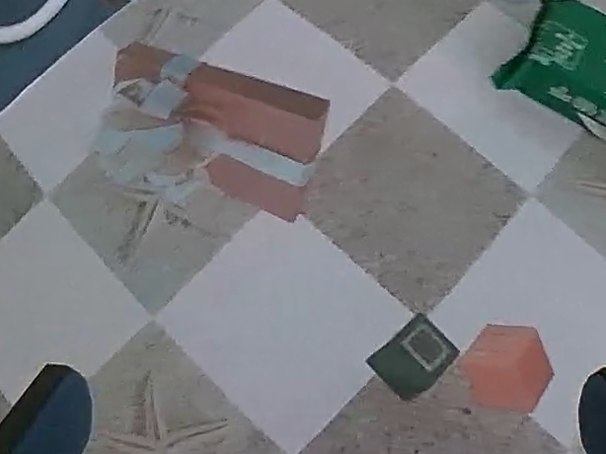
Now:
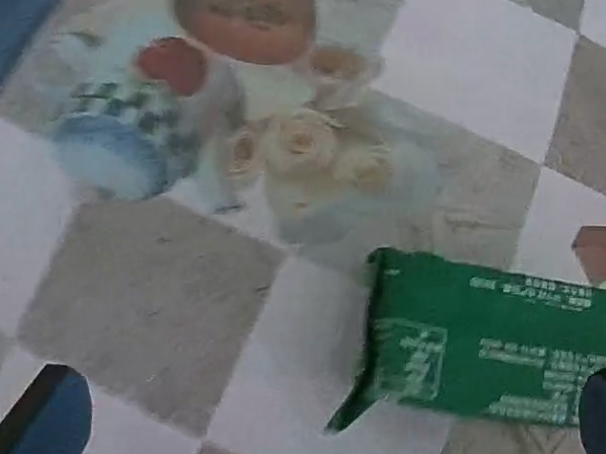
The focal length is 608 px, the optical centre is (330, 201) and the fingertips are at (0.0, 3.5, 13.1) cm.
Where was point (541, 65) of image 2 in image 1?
out of view
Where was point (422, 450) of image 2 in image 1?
[551, 144]
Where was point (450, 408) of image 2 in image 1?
[579, 105]
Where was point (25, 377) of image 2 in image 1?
[271, 17]
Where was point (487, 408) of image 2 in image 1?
[605, 93]
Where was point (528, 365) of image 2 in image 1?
out of view
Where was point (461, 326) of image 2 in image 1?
[597, 41]
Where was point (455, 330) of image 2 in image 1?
[592, 41]
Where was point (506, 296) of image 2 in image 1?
out of view
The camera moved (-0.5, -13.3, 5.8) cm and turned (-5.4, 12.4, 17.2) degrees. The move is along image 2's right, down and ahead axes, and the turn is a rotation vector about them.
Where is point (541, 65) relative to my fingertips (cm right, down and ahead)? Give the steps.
In image 1: out of view, so can't triangulate
Depth: about 21.2 cm
Right of the camera: about 7.8 cm
Down from the camera: about -5.0 cm
From the fingertips = (right, down, depth) - fingertips = (7.8, -5.0, 21.2) - (0.0, 3.5, 13.1) = (7.8, -8.5, 8.1) cm
Between the fingers? no
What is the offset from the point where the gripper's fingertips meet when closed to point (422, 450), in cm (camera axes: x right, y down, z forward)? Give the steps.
In image 1: (551, 144)
Lens distortion: large, but it has little effect on this depth
Without the rotation = (551, 144) rotated by (5.4, -12.4, -17.2) degrees = (381, 48)
Disparity in y = 48 - 450 = -402 px
Pixels from centre = 48 - 201 = -153 px
Depth = (focal length * move down - pixels from centre * move ahead) / disparity = (608 * (-13.3) - (-153) * 5.8) / (-402) = (-8086.4 - (-887.4)) / (-402) = -7199 / (-402) = 17.9 cm
Right of the camera: about 2.9 cm
Down from the camera: about 7.9 cm
From the fingertips = (right, down, depth) - fingertips = (2.9, 7.9, 17.9) - (0.0, 3.5, 13.1) = (2.9, 4.4, 4.8) cm
Between the fingers? no
